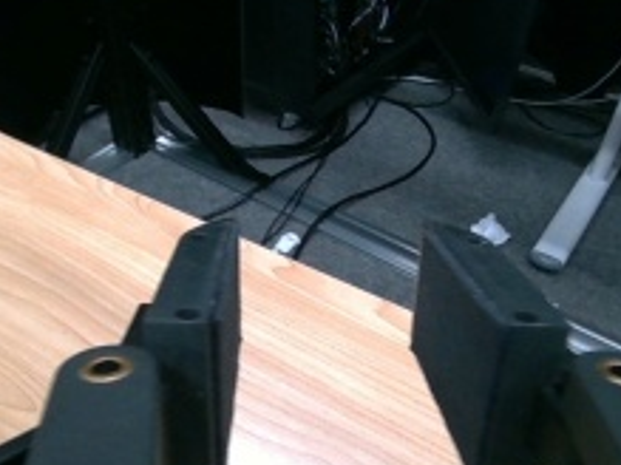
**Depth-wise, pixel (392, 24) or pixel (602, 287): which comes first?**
pixel (602, 287)

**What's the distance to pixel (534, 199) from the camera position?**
4.9ft

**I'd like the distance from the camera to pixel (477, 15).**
5.1ft

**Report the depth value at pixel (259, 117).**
5.8ft

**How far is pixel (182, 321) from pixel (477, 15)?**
5.4ft

